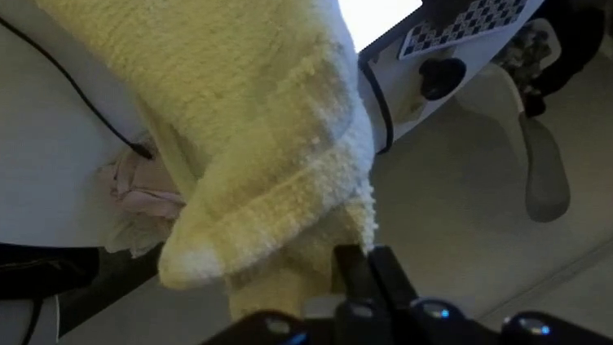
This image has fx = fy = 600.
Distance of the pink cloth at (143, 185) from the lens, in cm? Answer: 99.9 centimeters
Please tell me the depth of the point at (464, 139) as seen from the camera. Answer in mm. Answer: 2225 millimeters
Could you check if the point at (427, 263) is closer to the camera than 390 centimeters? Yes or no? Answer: yes
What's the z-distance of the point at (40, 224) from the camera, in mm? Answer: 1014 millimeters
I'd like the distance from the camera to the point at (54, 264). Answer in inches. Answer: 47.4 inches
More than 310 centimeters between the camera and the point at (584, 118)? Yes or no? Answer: no
